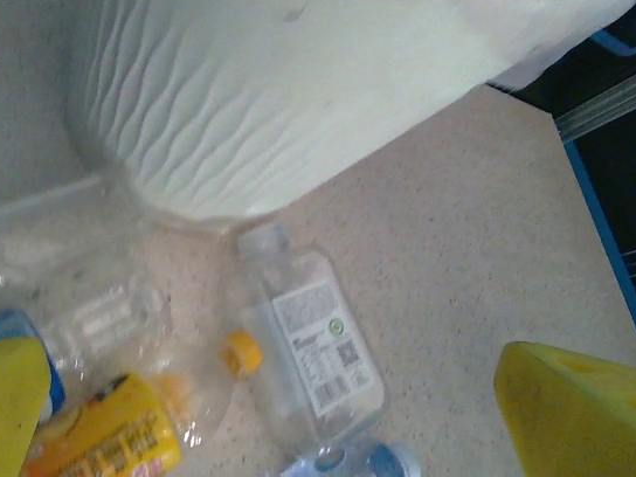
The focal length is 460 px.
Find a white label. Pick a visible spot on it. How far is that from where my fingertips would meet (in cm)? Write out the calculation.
Where the fingertips would meet: at (270, 362), depth ~ 9.3 cm
White label: at (327, 347), depth ~ 33.2 cm
Ahead = object depth - fingertip depth = 33.2 - 9.3 = 23.9 cm
Right of the fingertips ~ 4.5 cm
Down from the fingertips ~ 7.7 cm
Total distance = sqrt(ahead**2 + right**2 + down**2) = sqrt(23.9**2 + 4.5**2 + 7.7**2) = 25.5 cm
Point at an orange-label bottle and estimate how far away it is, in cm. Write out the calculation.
Location: (119, 435)
Opposite edges: (45, 425), (172, 425)
Apparent size = 172 - 45 = 127 px
Actual size ~ 6.6 cm
Distance = focal length * actual size / apparent size = 460 * 6.6 / 127 = 23.9 cm
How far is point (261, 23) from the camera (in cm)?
17.7
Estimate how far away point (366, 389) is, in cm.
33.1
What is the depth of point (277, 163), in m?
0.26
